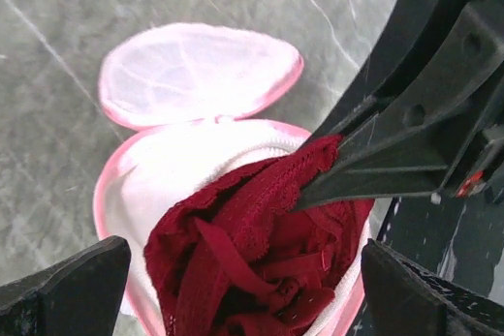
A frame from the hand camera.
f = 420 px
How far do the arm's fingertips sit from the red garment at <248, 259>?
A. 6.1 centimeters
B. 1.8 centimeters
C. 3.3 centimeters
B
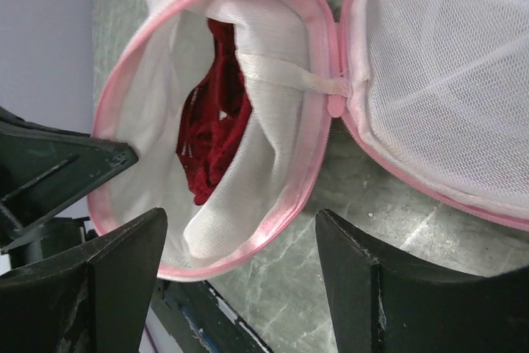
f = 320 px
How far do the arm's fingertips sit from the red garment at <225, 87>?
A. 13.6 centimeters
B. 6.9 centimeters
B
